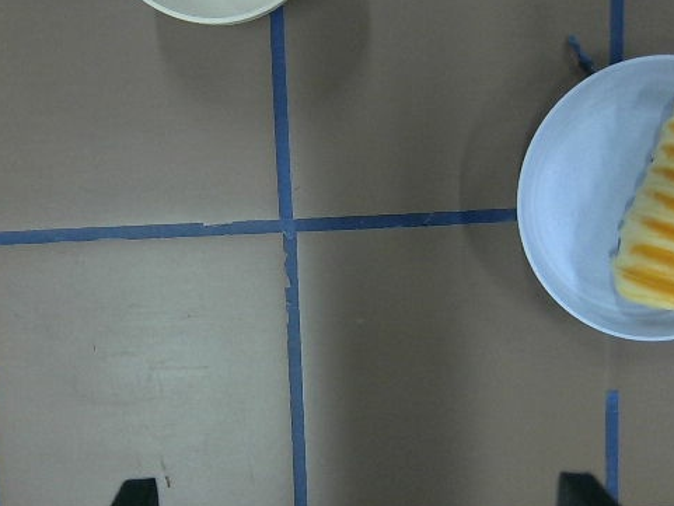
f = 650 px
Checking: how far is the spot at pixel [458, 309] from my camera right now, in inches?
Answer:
roughly 19 inches
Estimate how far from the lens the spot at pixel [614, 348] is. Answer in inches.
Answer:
roughly 20 inches
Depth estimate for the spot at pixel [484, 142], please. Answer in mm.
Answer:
roughly 482 millimetres
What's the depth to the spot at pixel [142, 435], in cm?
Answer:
roughly 49 centimetres
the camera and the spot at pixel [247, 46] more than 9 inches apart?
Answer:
yes
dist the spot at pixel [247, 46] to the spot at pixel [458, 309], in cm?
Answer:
roughly 25 centimetres
